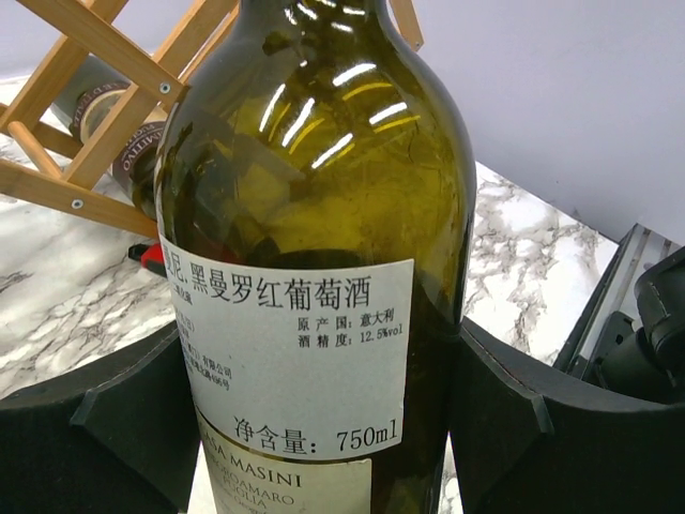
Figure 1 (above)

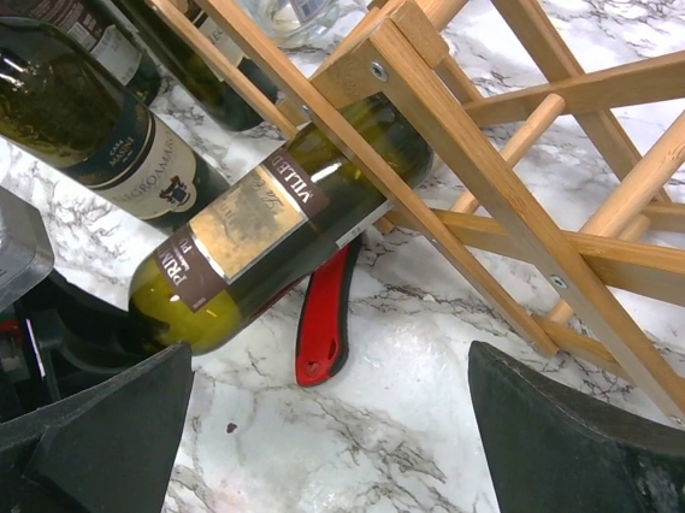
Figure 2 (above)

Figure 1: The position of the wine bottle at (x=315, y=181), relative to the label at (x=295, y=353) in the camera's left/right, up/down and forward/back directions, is 0.004m to the right, 0.032m up and 0.009m back.
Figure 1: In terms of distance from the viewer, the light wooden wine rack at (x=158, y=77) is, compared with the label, farther.
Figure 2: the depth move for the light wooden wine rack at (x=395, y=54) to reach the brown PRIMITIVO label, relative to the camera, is farther
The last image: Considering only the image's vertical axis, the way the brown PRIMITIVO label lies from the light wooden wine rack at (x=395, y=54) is down.
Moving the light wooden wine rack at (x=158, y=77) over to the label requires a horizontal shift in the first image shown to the right.
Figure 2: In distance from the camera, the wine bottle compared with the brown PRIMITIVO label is farther.
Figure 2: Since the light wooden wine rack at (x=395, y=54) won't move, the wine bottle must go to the right in the image to meet it.
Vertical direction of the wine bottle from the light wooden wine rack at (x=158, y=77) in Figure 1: down
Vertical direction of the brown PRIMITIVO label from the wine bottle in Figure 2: down
